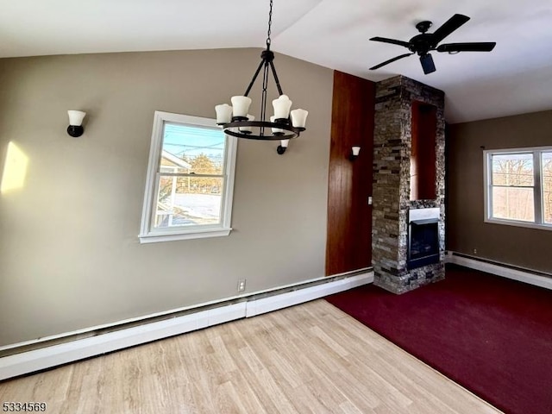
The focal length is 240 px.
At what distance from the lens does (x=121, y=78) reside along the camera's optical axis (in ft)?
7.62

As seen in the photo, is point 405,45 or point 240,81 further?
point 240,81

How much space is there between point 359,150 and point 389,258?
181 centimetres

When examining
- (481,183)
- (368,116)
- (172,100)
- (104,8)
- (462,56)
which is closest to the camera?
(104,8)

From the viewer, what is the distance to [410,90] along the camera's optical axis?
387 centimetres

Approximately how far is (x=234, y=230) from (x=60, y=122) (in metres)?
1.92

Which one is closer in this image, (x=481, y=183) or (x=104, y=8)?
(x=104, y=8)

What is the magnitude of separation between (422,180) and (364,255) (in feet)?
5.58

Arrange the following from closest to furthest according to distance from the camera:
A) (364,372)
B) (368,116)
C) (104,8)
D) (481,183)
(104,8), (364,372), (368,116), (481,183)

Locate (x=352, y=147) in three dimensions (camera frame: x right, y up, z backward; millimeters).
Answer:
(1247, 979, -3934)

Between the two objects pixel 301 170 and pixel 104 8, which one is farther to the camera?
pixel 301 170

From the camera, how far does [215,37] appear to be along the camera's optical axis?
2.53m

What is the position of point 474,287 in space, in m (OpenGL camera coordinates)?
(3.36, -1.36, -4.07)

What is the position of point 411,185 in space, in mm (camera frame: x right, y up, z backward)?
(2312, 374, -4098)

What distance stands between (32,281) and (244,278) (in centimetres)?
199

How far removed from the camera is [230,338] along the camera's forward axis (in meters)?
2.59

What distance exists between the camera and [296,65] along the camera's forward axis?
3.36 meters

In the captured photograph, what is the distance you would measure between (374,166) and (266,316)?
9.82 ft

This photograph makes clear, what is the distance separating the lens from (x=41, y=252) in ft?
6.90

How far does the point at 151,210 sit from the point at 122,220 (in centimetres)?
28

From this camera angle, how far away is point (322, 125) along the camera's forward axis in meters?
3.60

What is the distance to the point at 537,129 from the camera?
4281mm

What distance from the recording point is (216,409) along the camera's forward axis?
1.77m
